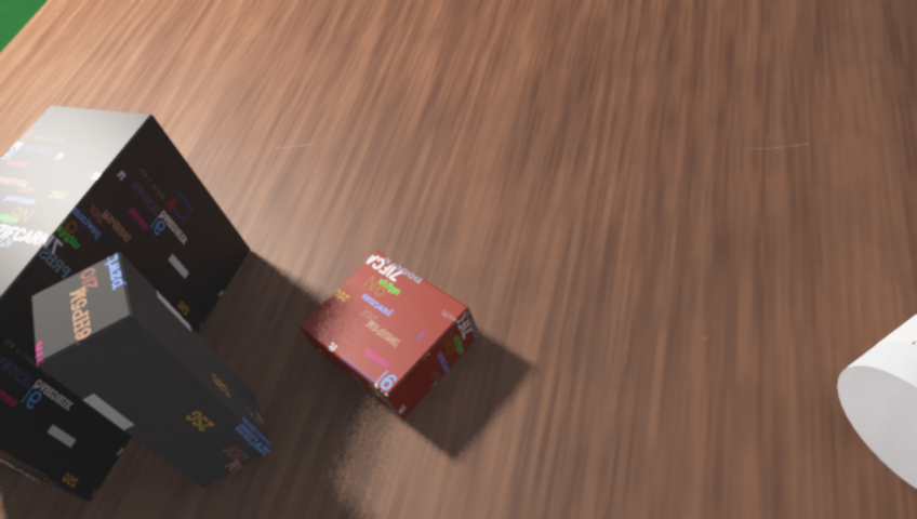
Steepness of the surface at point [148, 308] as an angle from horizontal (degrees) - 90°
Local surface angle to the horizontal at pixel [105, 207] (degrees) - 90°
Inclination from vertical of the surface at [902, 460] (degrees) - 0°
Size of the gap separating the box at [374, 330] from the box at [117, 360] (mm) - 37 mm
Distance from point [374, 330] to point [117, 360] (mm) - 113 mm
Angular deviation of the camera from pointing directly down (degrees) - 40°
